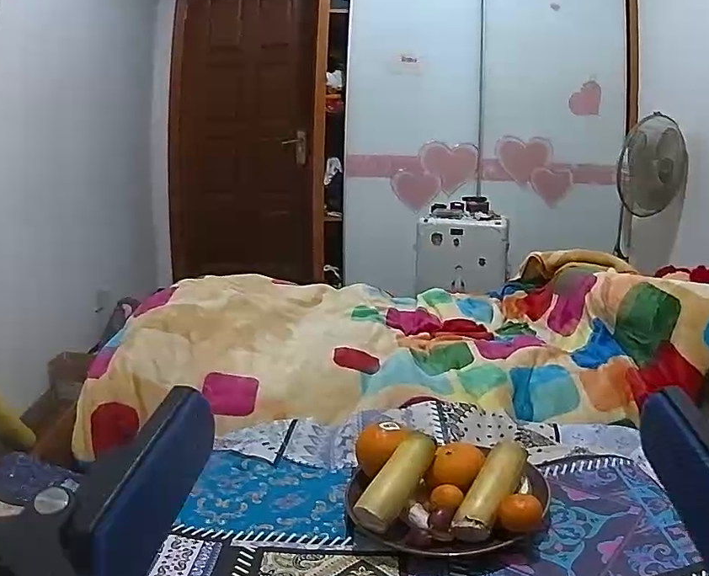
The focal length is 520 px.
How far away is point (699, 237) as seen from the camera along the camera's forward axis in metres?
1.749

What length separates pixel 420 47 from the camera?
212.8cm

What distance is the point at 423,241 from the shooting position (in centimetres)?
198.9

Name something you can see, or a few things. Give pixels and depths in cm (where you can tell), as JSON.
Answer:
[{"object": "plate", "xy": [533, 530], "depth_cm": 42.1}, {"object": "colourful blanket", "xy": [428, 349]}]

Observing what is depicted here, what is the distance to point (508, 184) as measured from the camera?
2256 millimetres

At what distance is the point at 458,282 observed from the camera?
1.978m

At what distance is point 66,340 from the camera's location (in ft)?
5.982

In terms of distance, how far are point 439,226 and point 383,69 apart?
78.6 cm

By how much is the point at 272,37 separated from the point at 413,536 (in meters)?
2.782

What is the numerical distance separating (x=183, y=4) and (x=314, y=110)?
1266mm

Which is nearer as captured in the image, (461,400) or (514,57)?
(461,400)

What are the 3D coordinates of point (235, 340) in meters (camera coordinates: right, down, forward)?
(-0.216, 0.096, 0.919)

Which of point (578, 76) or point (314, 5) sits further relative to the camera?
point (314, 5)

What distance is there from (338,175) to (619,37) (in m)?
1.543

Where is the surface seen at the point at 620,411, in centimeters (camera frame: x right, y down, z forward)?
(41.4, 20.5, 73.1)

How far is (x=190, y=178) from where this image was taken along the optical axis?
281.5cm

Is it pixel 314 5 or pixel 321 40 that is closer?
pixel 321 40

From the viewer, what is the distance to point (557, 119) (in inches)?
85.93
